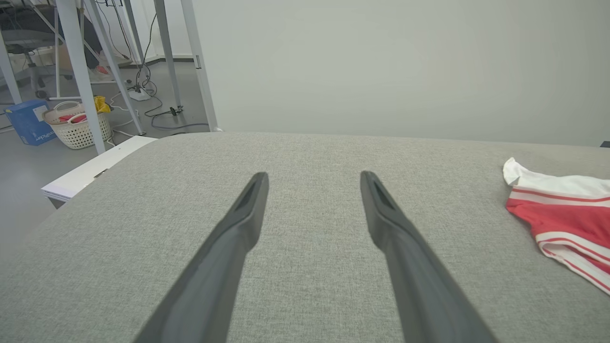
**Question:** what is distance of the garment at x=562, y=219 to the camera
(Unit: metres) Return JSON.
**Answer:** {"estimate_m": 0.23}

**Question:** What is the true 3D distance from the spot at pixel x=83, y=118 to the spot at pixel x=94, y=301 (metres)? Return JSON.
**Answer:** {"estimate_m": 1.35}

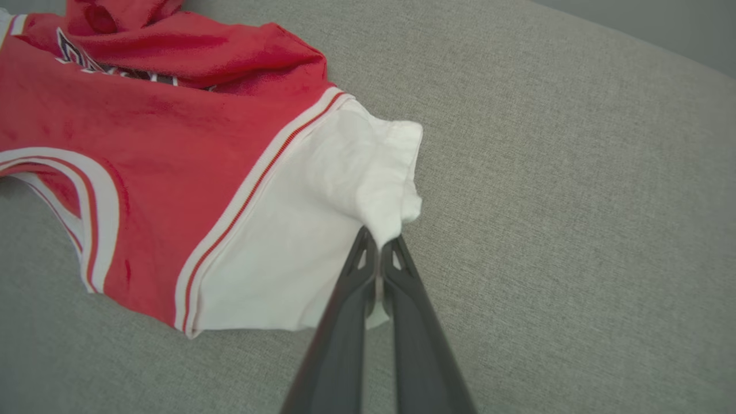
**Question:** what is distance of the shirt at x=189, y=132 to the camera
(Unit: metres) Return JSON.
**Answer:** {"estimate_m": 0.18}

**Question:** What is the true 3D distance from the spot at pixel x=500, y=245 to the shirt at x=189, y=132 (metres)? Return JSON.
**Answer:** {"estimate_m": 0.21}

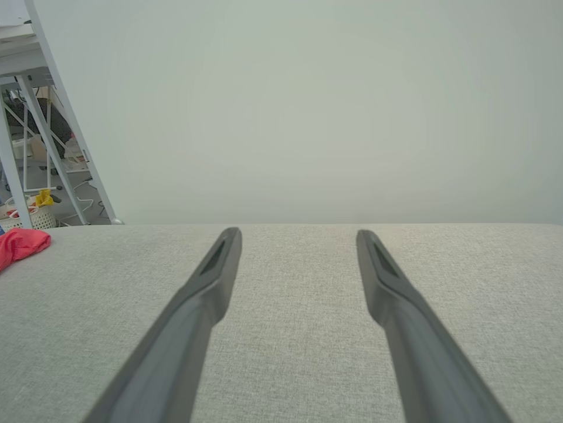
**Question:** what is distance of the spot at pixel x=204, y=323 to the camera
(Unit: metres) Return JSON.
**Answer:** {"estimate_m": 0.08}

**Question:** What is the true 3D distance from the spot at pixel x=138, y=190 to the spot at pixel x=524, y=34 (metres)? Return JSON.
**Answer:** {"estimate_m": 0.91}

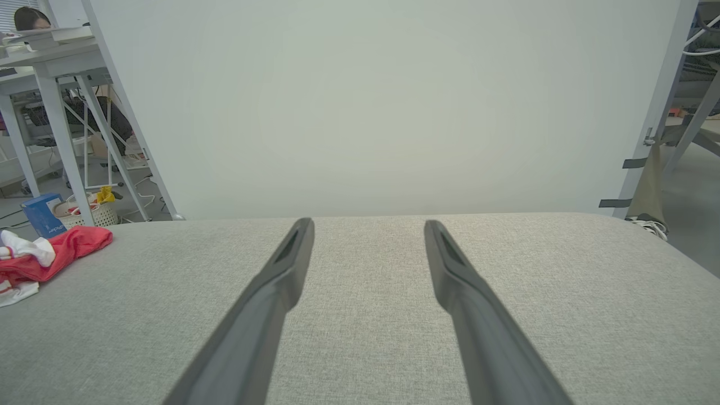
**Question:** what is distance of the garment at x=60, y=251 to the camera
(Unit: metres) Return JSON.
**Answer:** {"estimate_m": 0.41}

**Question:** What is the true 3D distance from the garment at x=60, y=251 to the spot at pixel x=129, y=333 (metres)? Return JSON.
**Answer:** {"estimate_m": 0.26}

